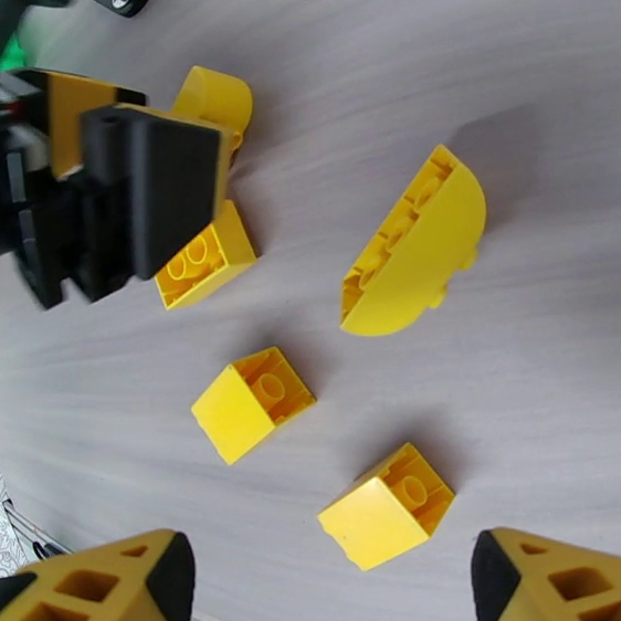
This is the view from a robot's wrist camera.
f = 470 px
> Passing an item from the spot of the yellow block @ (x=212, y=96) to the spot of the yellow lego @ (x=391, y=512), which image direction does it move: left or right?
Right.
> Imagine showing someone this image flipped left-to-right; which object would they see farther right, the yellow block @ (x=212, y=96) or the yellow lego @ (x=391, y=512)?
The yellow block.
